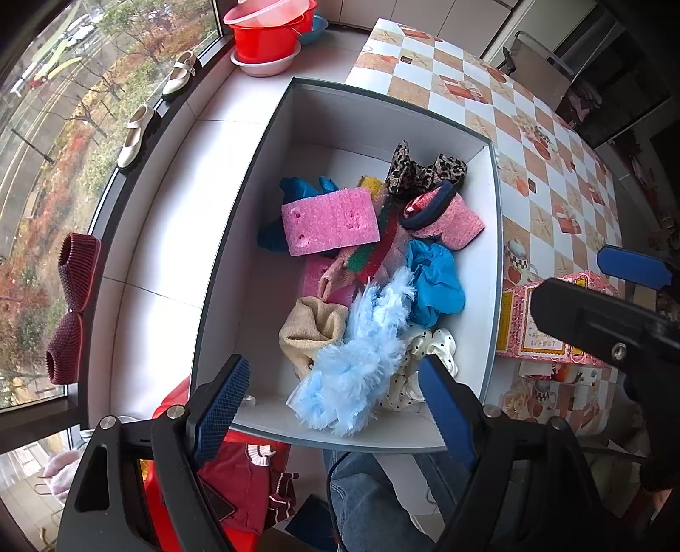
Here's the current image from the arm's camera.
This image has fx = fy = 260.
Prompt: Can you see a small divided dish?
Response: No.

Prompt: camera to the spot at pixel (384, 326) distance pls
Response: Its depth is about 18.3 cm.

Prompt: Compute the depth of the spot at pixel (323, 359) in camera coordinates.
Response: I'd estimate 14.9 cm.

